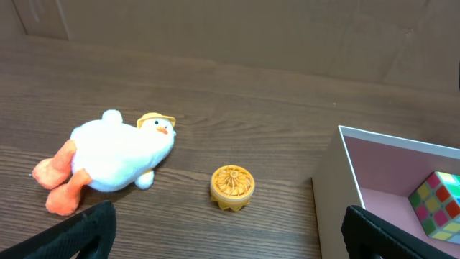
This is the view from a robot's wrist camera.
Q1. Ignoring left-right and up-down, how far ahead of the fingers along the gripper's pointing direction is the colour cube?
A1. 138 mm

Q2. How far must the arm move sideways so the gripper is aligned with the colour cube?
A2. right 240 mm

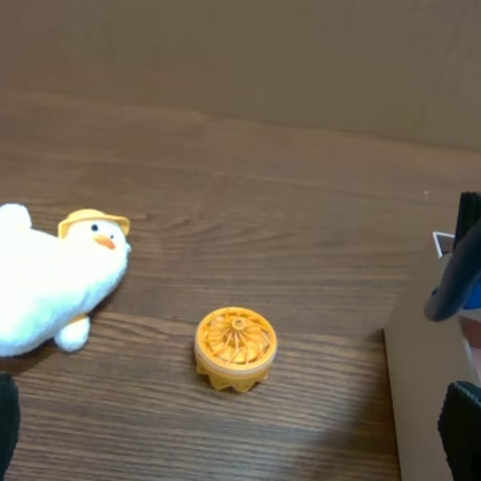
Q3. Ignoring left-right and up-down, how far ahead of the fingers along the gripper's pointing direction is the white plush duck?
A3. 130 mm

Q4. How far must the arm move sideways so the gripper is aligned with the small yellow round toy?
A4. right 2 mm

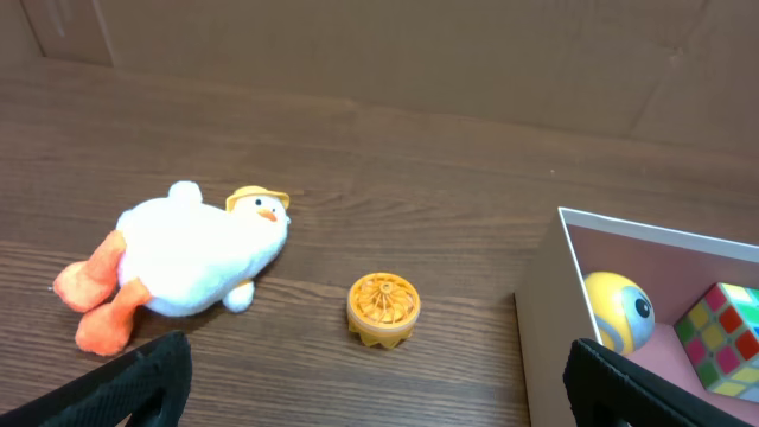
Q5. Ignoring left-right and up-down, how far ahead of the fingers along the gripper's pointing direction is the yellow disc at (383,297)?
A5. 151 mm

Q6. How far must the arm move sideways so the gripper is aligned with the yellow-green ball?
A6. right 160 mm

